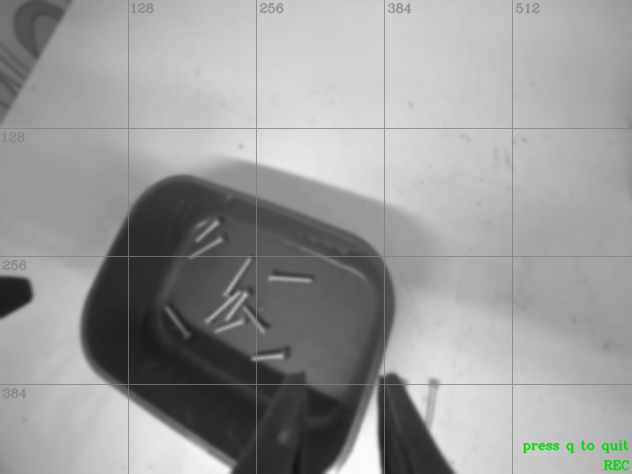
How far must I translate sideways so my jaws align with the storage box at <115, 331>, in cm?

21.4 cm to the left, roughly.

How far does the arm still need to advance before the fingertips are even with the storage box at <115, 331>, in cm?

Around 11.8 cm to go.

